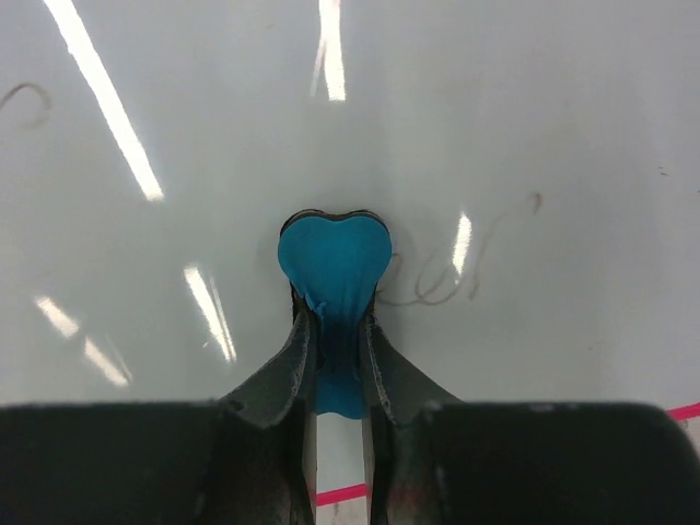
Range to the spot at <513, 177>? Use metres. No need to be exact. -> The depth of the spot at <513, 177> is 0.15 metres.
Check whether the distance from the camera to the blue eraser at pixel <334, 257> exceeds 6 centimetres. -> Yes
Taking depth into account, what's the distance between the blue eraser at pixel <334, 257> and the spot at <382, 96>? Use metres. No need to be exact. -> Taking depth into account, the blue eraser at pixel <334, 257> and the spot at <382, 96> are 0.05 metres apart.
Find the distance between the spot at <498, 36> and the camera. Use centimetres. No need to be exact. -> The camera is separated from the spot at <498, 36> by 13 centimetres.
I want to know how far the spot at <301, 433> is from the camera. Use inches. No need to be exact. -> Looking through the camera, the spot at <301, 433> is about 3 inches away.
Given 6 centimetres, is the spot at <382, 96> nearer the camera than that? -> No
